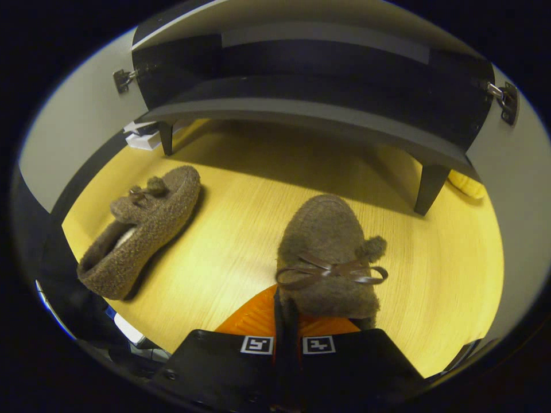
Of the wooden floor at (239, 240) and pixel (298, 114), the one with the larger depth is the wooden floor at (239, 240).
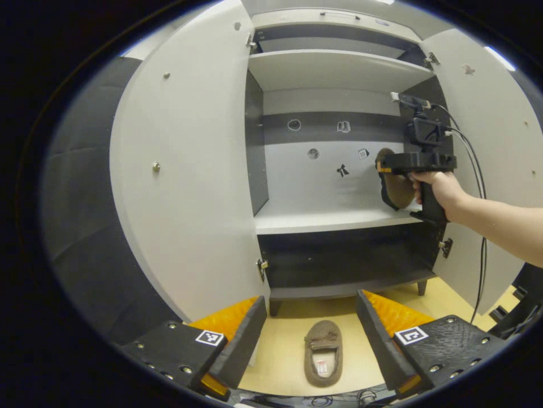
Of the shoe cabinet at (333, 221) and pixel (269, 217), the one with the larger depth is pixel (269, 217).
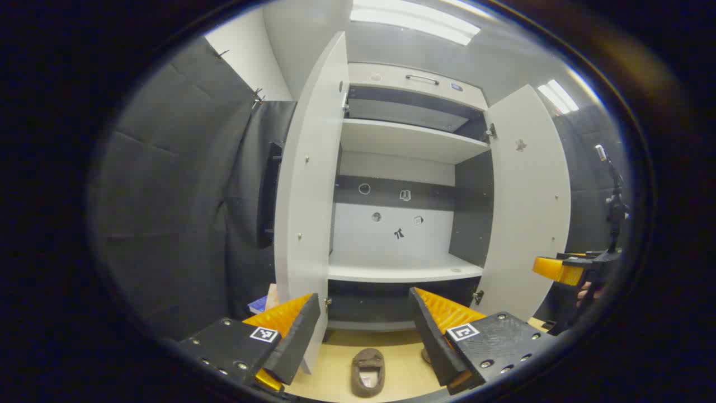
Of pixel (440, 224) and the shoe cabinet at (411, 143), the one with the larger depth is pixel (440, 224).
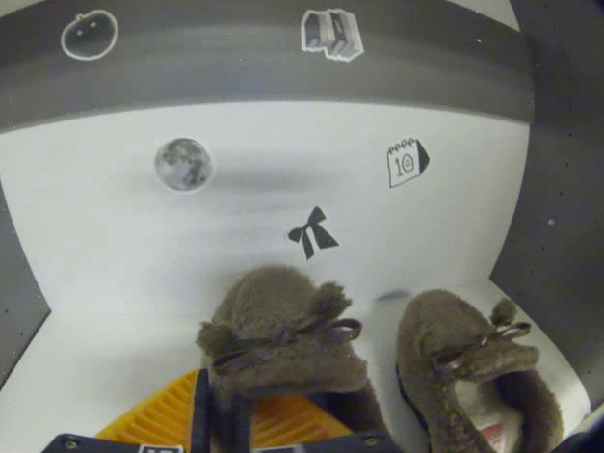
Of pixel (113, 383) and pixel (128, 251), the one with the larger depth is pixel (128, 251).
